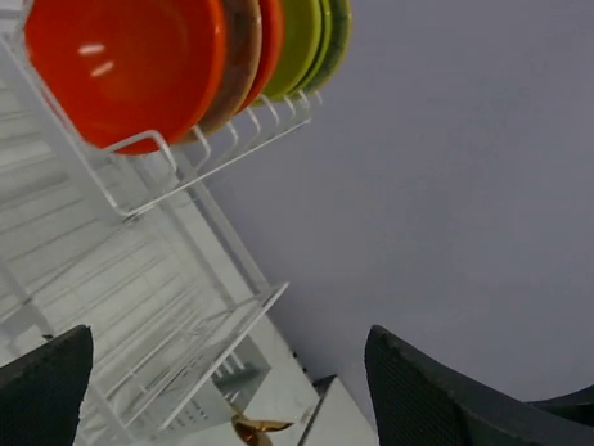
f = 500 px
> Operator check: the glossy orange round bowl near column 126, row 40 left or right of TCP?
Left.
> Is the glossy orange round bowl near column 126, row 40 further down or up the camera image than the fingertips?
Up.
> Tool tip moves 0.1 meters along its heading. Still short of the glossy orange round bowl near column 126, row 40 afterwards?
Yes.
